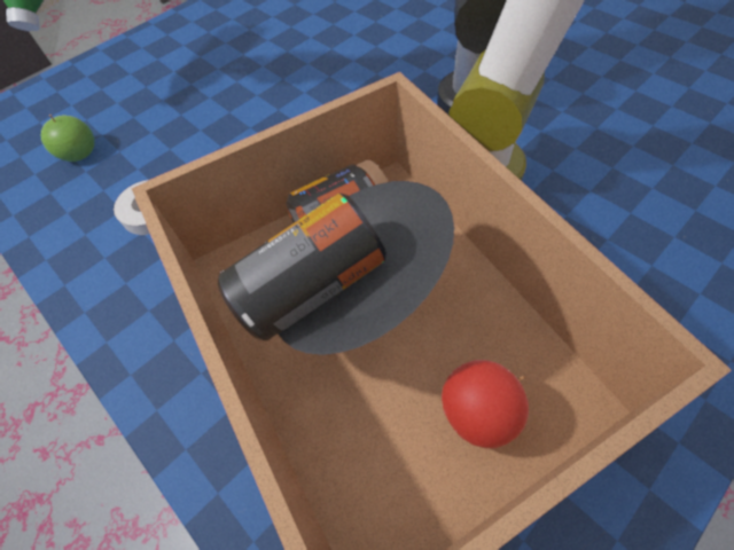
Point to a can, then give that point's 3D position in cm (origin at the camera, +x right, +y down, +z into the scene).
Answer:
(301, 267), at (-4.8, -0.5, 33.1)

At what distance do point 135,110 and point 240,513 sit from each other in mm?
588

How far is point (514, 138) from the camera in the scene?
446 millimetres

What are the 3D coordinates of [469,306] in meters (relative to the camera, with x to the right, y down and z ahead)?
(0.106, 0.033, 0.466)

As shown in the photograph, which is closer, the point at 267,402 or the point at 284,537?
the point at 284,537

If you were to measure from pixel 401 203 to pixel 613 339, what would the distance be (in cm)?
21.0

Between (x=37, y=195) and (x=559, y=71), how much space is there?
2.447 ft

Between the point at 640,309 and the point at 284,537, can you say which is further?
the point at 640,309

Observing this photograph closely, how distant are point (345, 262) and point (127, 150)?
46.3 cm

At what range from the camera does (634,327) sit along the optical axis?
0.344m

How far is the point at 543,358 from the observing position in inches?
17.01

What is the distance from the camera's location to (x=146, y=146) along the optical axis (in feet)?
2.077

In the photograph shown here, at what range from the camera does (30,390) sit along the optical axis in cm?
143.4

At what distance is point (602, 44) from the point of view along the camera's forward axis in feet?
2.272

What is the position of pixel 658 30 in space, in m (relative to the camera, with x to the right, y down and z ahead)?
(0.454, -0.381, 0.702)

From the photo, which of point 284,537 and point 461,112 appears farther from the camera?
point 461,112

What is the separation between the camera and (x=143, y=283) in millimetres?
510

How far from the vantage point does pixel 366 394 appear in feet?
1.391
